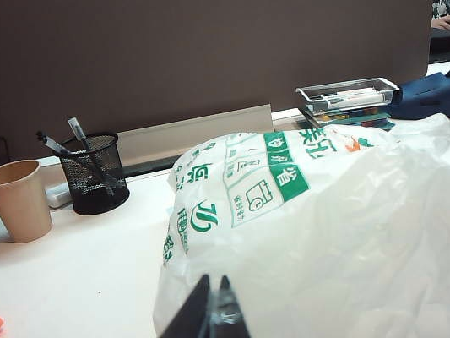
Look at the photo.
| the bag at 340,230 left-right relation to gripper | Right. |
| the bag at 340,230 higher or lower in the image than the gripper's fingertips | Higher. |
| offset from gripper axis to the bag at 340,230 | 3 inches right / 4 inches down. |
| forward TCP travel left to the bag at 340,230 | 6 inches. |
